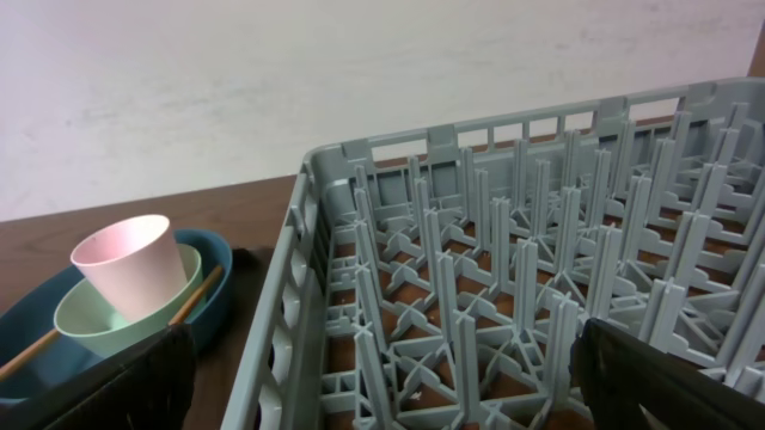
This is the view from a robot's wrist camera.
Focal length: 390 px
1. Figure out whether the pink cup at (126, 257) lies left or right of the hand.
left
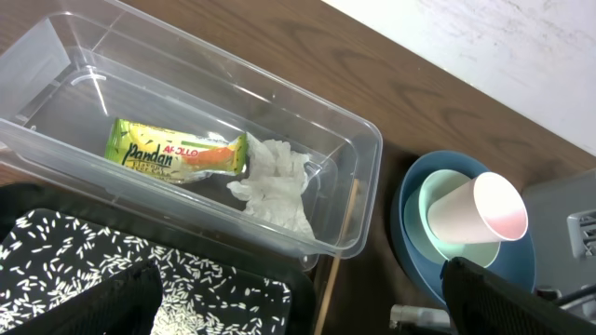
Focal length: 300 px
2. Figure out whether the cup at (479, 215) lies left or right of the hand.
right
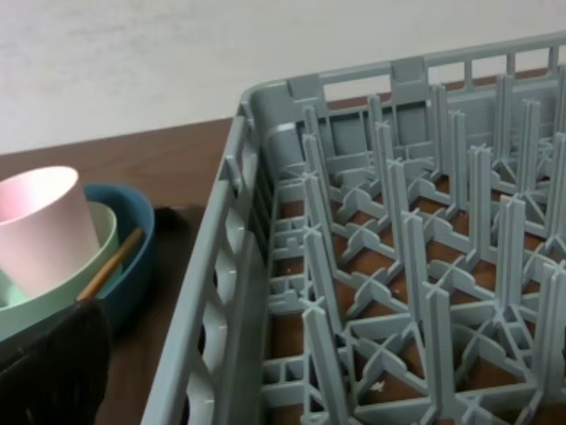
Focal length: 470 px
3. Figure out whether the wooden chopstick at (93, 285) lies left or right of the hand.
left
